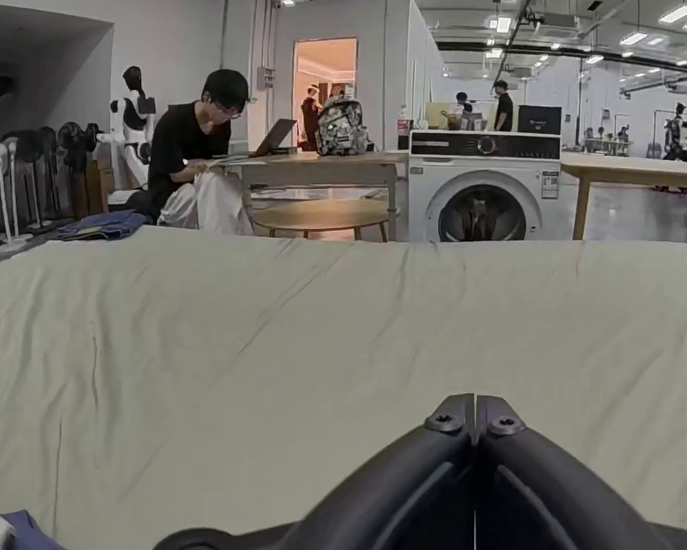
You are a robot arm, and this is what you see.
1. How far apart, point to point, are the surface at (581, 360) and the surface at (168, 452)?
about 1.6 ft
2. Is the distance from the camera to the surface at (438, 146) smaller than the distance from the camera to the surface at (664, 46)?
yes
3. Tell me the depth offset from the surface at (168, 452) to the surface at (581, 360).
about 0.2 ft
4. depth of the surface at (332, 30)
about 19.2 ft
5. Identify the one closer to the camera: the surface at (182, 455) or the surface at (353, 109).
the surface at (182, 455)
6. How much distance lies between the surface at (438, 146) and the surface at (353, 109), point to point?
about 1.7 ft
